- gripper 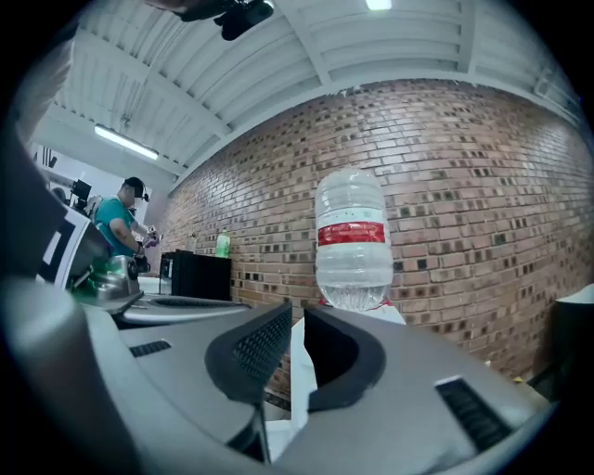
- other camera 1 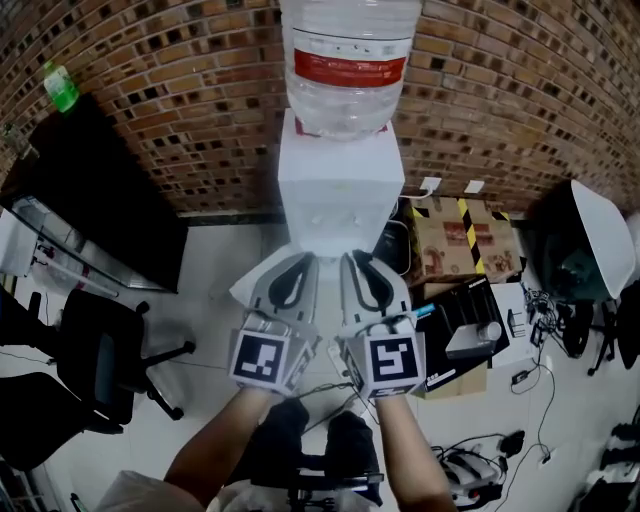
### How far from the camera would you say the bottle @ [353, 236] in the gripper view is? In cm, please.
roughly 35.0 cm

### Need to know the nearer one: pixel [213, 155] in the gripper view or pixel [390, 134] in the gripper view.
pixel [390, 134] in the gripper view

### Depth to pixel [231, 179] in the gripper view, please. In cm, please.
roughly 118.9 cm

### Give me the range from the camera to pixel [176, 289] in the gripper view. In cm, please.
roughly 59.5 cm

